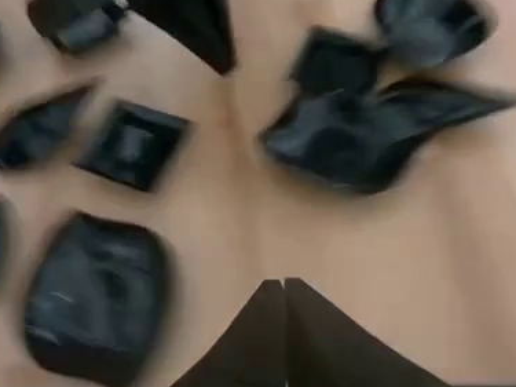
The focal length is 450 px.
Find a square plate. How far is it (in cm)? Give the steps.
Position in the image: (139, 137)
Endpoints: (113, 179), (155, 110)
Size in the image = sqrt((155 - 113)^2 + (179 - 110)^2) = 81 px
Real size: about 5.9 cm
Depth = focal length * real size / size in the image = 450 * 5.9 / 81 = 32.8 cm
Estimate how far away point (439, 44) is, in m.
0.331
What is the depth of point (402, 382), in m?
0.060
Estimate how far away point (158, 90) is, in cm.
34.2
